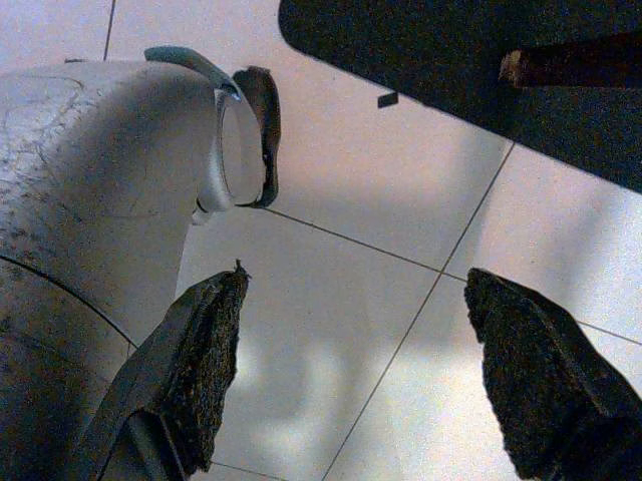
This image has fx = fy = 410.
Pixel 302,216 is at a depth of 0.639 metres.
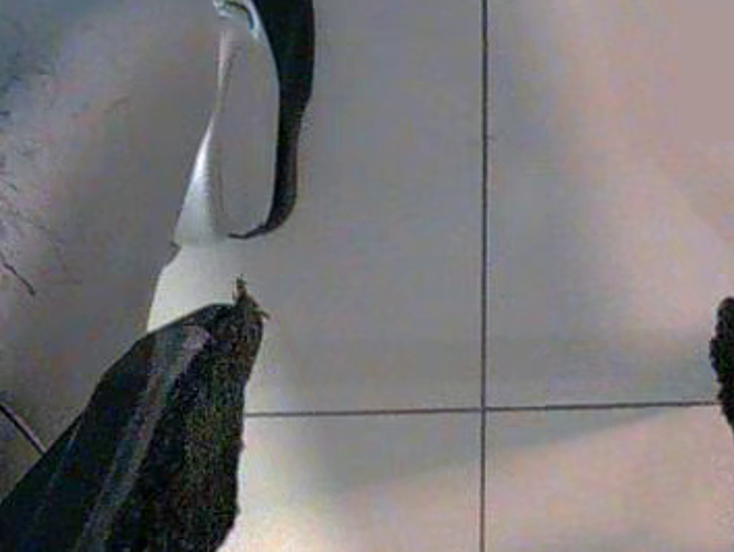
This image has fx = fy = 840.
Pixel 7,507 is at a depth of 0.075 metres.
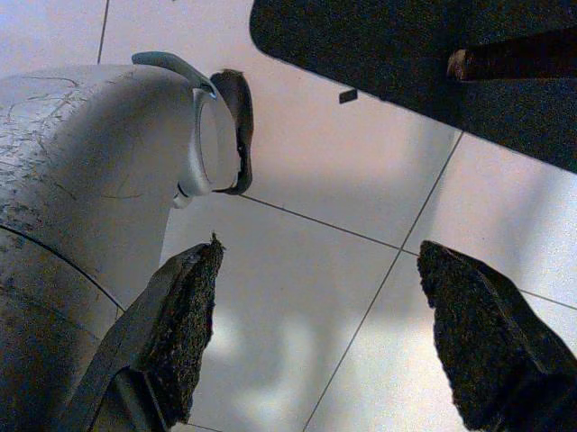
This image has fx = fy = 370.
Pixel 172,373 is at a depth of 0.074 metres.
